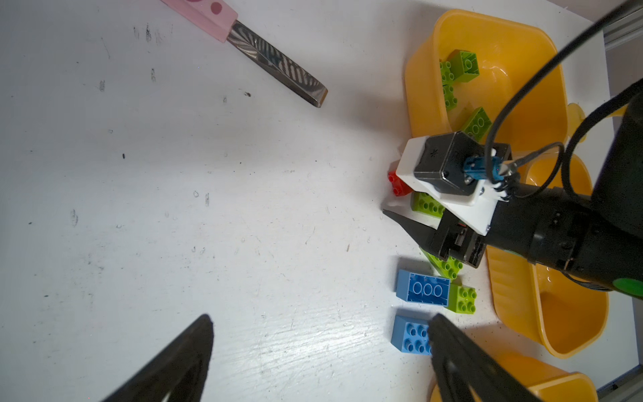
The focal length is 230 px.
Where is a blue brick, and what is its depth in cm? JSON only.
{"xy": [425, 289], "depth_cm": 27.9}
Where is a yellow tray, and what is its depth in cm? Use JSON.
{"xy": [512, 48], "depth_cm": 33.4}
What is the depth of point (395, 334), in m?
0.273
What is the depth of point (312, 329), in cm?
24.4
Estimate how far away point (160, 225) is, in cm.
20.4
